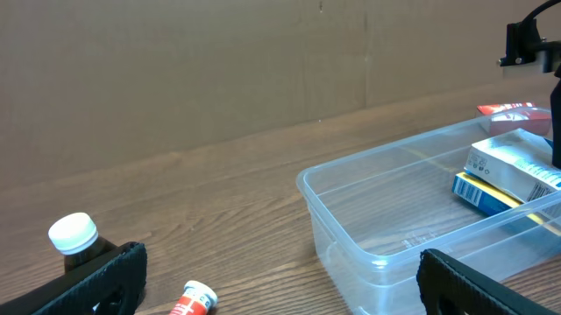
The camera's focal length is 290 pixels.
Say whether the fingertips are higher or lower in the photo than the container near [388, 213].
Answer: The fingertips are lower in the photo.
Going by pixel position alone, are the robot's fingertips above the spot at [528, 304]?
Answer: Yes.
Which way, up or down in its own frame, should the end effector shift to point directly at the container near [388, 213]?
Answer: Move down.
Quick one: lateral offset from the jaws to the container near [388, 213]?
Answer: That's 5.2 in right.
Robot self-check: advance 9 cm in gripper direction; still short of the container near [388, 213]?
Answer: yes
